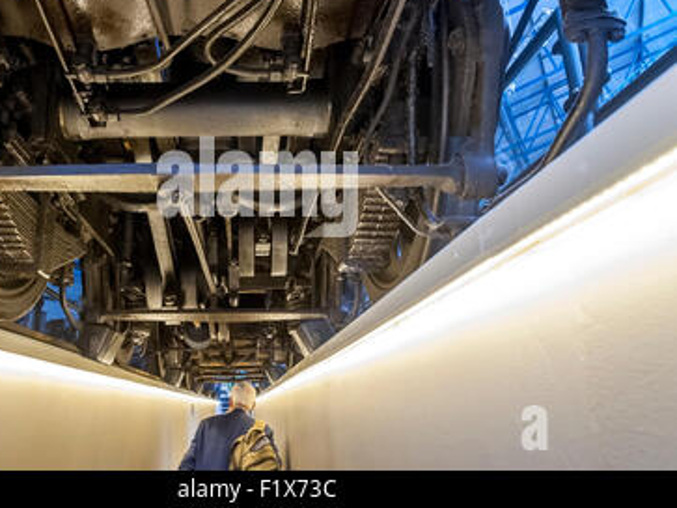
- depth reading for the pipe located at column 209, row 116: 3.04 m
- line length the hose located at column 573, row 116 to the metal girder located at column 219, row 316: 2.93 m
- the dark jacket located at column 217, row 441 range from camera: 4.01 m
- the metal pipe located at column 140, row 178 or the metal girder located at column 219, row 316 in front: the metal pipe
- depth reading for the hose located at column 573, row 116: 2.29 m
